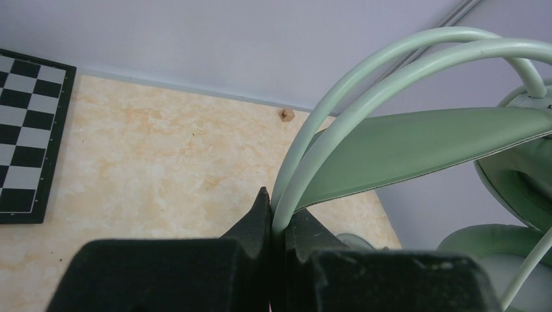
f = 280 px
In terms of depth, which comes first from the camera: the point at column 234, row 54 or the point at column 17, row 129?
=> The point at column 17, row 129 sits closer.
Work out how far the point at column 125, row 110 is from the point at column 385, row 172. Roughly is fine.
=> About 60 cm apart.
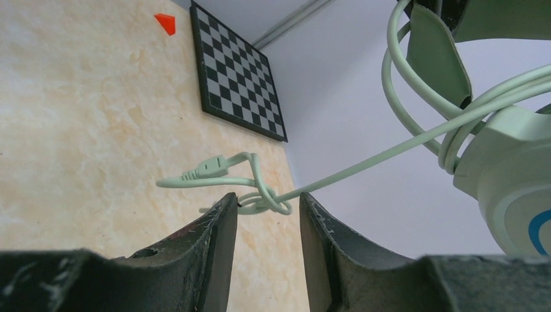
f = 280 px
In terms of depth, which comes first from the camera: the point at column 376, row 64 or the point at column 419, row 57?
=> The point at column 419, row 57 sits closer.
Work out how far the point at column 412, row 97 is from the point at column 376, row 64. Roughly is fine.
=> About 14 cm apart.
